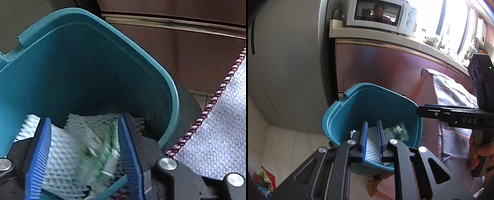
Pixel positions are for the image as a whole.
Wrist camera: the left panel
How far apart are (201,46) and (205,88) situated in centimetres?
20.0

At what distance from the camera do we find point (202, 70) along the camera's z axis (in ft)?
2.02

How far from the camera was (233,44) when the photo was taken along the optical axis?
0.48 meters

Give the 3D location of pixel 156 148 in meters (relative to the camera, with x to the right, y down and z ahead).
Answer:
(0.014, 0.020, 0.093)

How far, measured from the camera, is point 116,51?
226 millimetres

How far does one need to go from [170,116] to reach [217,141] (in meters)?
0.08

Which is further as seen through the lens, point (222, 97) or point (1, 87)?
point (1, 87)

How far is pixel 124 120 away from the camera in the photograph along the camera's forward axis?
0.378 feet

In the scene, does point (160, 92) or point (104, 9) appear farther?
point (104, 9)

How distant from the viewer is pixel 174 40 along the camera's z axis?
1.780 ft

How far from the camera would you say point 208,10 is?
1.435 ft

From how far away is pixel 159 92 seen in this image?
19.4cm

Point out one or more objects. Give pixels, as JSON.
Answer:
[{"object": "green wrapper", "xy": [100, 154]}]

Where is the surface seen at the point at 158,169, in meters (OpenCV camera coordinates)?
(0.013, 0.024, 0.079)

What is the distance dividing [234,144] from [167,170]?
0.129ft

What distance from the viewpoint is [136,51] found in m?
0.19

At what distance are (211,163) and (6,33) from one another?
69.4cm

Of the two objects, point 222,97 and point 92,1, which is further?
point 92,1
